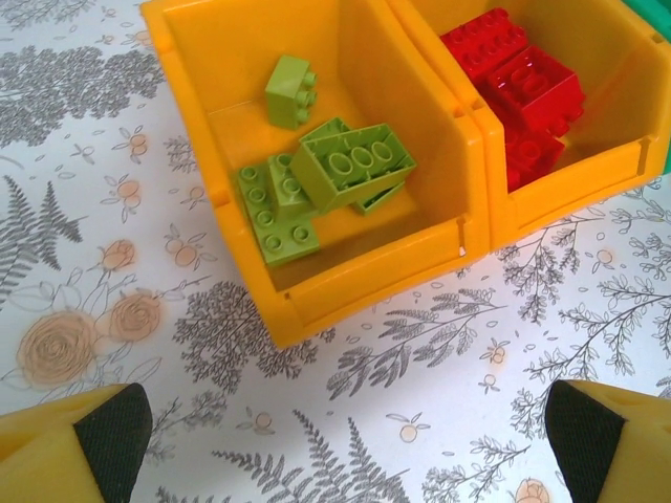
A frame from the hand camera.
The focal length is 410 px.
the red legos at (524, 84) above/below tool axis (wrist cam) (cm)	5.7 up
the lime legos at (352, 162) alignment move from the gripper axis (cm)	0.5 to the right / 2.1 up
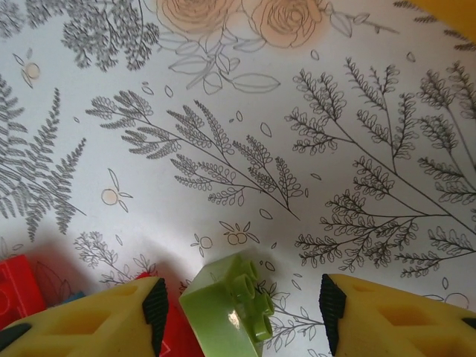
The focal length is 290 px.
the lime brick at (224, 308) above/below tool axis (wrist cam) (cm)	1.3 down
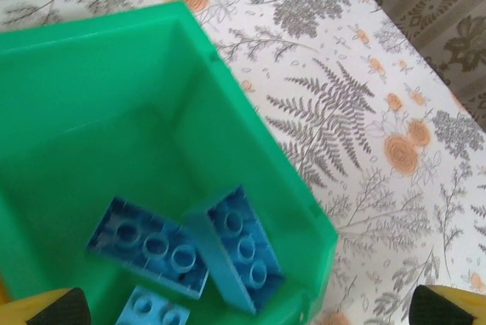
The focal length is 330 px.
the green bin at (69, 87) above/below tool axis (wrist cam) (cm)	4.3 up
